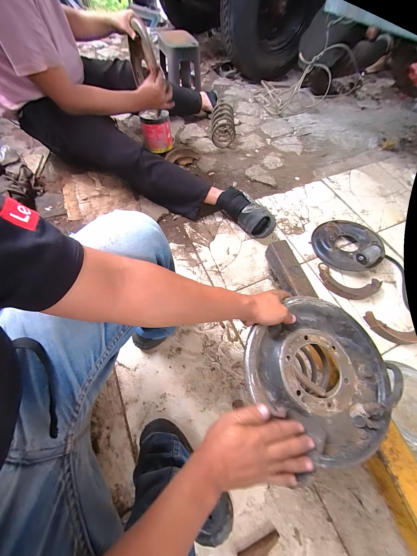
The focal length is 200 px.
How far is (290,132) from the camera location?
1.240 metres

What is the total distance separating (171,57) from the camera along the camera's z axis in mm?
1195

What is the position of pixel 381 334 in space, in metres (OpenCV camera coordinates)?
(0.591, 0.193, 0.678)

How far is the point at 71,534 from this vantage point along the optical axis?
224 mm

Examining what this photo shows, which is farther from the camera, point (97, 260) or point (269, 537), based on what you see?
point (269, 537)

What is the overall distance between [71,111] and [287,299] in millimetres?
962

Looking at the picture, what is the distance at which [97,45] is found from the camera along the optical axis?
5.303 feet

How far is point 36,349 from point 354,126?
183.0 centimetres

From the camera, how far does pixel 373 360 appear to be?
37.7 centimetres

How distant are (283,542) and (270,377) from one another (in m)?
0.462

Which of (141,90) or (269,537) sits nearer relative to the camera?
(269,537)

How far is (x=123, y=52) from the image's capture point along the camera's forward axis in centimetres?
150.0

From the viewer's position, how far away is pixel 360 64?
121.9 cm

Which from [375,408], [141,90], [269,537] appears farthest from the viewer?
[141,90]

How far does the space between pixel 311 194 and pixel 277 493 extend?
3.716ft

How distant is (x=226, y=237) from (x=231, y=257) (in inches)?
4.09

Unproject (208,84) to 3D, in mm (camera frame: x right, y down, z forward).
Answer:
(-1, -1449, 1489)

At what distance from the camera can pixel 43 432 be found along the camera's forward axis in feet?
0.831

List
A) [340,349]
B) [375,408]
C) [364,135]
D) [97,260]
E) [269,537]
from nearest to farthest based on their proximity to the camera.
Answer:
[97,260] → [375,408] → [340,349] → [269,537] → [364,135]

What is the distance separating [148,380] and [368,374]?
55.4 cm

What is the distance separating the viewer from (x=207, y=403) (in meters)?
0.589

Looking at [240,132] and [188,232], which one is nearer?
[188,232]

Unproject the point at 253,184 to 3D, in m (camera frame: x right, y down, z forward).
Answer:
(0.233, -0.482, 1.019)
